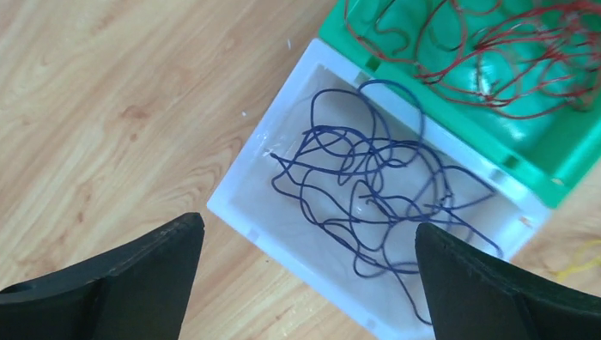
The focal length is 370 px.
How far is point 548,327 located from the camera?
0.064 metres

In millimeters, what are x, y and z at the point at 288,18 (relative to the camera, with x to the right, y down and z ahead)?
(-9, -114, 282)

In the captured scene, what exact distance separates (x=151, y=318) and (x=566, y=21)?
10.78 inches

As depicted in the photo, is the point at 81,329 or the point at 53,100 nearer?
the point at 81,329

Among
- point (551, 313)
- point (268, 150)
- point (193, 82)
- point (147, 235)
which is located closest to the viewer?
point (551, 313)

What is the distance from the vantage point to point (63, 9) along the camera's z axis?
0.321 meters

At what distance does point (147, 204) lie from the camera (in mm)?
328

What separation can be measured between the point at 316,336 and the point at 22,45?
0.362 meters

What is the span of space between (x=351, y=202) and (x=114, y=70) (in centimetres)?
22.7

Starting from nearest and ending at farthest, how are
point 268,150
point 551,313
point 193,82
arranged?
point 551,313, point 268,150, point 193,82

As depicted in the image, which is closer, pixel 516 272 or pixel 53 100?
pixel 516 272

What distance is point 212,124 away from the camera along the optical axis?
306 mm

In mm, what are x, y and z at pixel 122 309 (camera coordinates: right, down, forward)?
(-42, 33, 87)

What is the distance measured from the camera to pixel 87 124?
33.0 cm

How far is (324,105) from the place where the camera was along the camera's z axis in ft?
0.860

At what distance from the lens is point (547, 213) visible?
0.226 m

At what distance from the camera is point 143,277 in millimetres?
98

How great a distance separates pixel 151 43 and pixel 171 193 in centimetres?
12.6

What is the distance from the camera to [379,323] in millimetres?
217

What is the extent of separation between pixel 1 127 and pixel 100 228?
134 mm

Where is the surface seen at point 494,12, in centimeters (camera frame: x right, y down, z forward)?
(13.0, -10.6, 24.6)

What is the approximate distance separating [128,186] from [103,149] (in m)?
0.039
